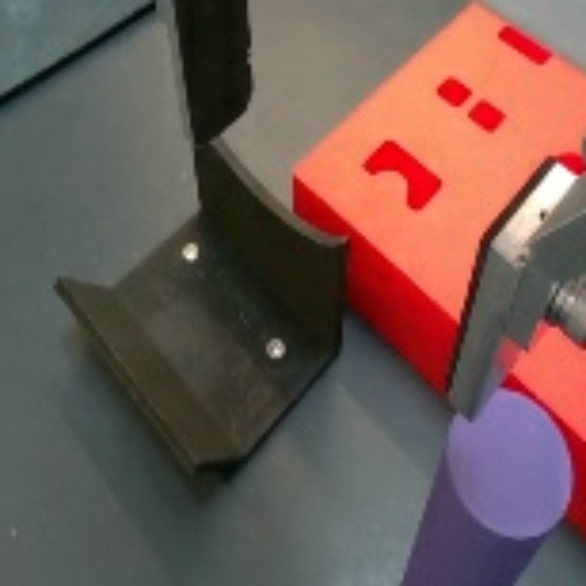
<question>Assess if point (x=332, y=20) is at a larger distance from the camera than point (x=500, y=146). Answer yes or no.</question>
<answer>yes</answer>
<question>Would you say point (x=275, y=481) sits under 20 centimetres away from the camera? Answer yes or no.</question>
<answer>no</answer>
<question>Depth of point (x=313, y=557) from the viewer?</question>
<answer>28.9 centimetres</answer>
